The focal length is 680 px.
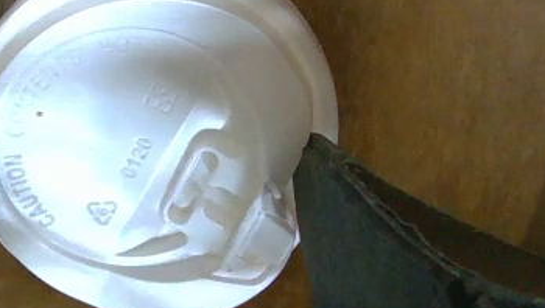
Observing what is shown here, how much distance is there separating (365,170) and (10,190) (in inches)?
2.99

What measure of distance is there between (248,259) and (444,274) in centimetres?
8.1

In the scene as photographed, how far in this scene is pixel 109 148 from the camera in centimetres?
14.1

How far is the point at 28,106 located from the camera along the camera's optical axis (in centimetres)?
13.3

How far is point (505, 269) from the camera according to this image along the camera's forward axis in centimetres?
8.3

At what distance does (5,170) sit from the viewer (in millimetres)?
140

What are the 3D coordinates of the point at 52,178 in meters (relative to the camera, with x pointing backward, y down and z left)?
(-0.143, 0.006, 0.048)

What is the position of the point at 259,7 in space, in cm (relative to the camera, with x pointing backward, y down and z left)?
(-13.0, -2.8, 0.3)

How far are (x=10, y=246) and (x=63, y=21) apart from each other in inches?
2.23

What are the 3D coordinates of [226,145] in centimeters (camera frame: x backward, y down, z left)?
(-14.2, -0.2, 1.0)

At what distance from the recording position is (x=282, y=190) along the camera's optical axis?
14.9 cm

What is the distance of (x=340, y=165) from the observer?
4.86 inches

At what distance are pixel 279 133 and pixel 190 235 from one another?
0.104ft

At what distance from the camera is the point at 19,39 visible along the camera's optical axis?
126 millimetres

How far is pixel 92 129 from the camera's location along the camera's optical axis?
5.45 inches

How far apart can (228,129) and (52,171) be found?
39mm

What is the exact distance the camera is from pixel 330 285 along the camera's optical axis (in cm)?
12.3
